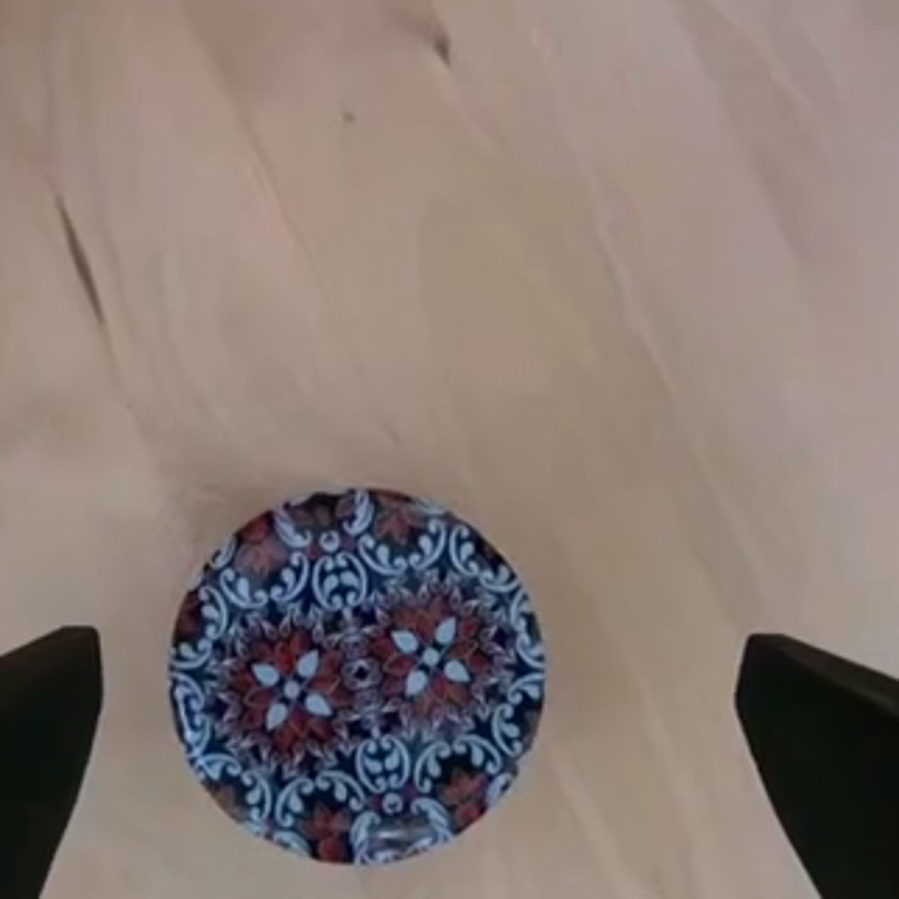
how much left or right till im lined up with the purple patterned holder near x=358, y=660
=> 0.6 centimeters to the left.
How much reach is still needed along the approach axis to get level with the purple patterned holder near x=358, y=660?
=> 3.3 centimeters.
